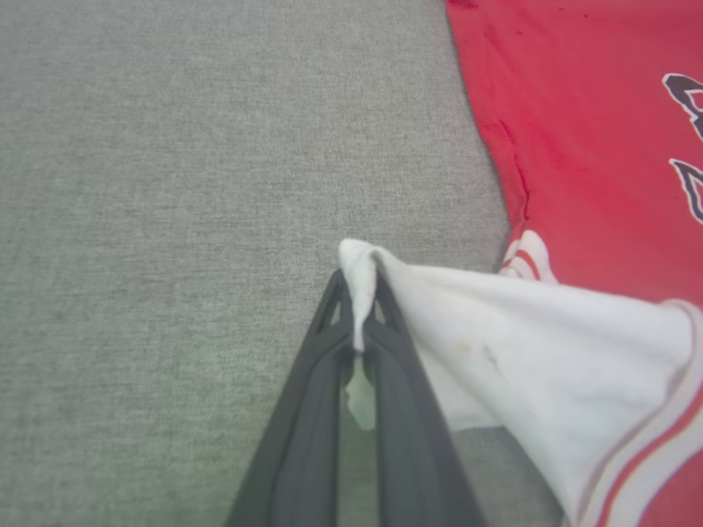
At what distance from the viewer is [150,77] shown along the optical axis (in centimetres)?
17.2

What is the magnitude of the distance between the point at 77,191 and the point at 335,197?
0.326 feet

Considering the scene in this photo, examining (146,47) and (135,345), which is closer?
(135,345)

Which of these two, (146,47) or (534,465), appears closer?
(534,465)

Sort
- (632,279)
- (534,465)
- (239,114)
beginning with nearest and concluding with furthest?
(534,465) < (632,279) < (239,114)

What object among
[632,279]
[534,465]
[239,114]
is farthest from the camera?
[239,114]

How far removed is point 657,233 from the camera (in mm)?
150

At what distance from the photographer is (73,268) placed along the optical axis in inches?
4.97

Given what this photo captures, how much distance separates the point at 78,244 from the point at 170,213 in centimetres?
3.3

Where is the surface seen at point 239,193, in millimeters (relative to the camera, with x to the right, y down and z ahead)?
(-44, -28, 143)

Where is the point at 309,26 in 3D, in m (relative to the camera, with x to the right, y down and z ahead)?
(-0.025, -0.140, 0.205)

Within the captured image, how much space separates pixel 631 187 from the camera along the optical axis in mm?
162

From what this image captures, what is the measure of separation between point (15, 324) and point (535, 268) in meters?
0.180

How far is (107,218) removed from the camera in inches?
5.32

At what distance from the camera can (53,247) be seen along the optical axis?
129mm

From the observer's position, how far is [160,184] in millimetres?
143

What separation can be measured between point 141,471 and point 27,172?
0.406 ft

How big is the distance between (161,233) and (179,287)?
0.023m

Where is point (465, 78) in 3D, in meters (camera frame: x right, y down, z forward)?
(0.061, -0.101, 0.187)

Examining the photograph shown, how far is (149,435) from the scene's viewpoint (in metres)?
0.108

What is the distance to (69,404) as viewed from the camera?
110mm

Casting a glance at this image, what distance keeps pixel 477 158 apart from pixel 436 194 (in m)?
0.031

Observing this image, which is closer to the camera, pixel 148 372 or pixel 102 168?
pixel 148 372
